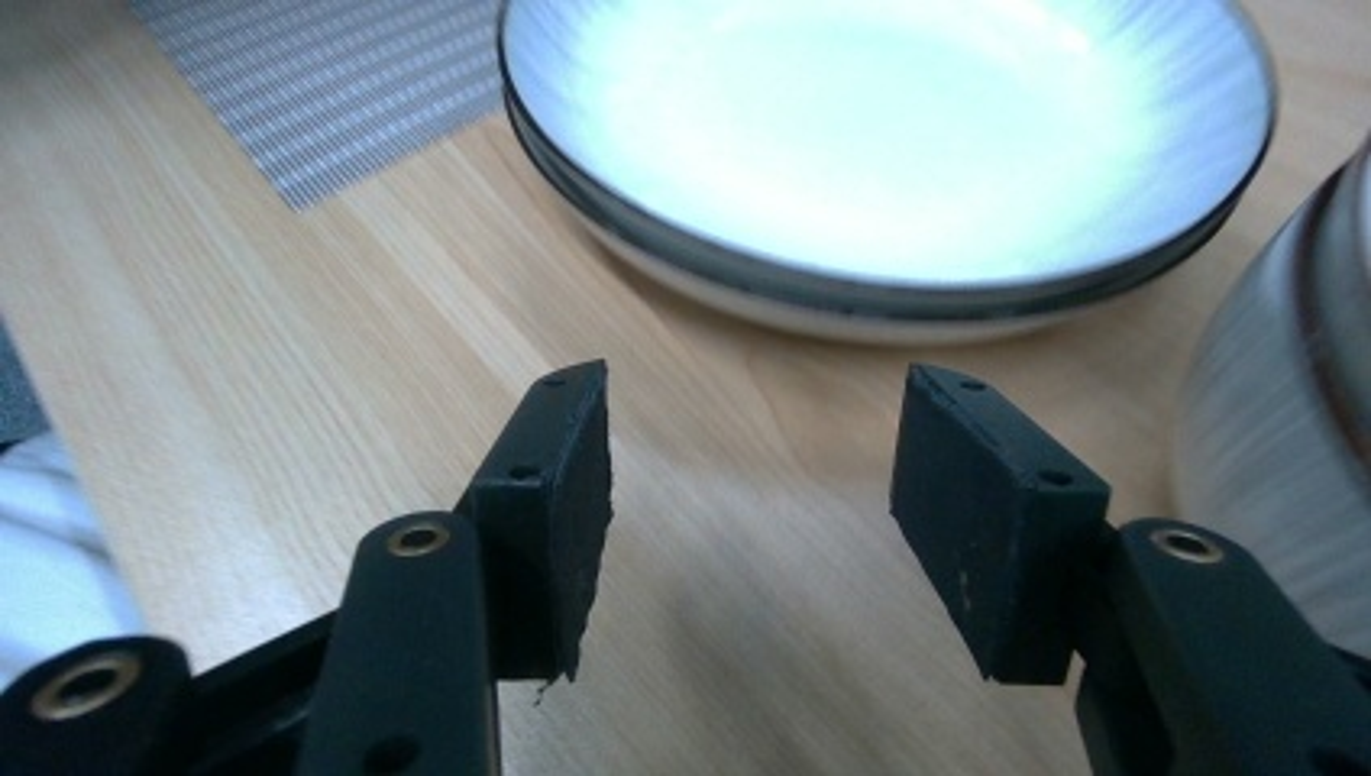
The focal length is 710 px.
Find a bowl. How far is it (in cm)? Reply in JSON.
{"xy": [887, 169], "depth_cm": 18.1}
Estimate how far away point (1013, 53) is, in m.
0.203
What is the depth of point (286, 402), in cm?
15.4
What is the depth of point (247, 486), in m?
0.143
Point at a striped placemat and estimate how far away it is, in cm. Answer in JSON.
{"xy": [334, 82], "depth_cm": 21.8}
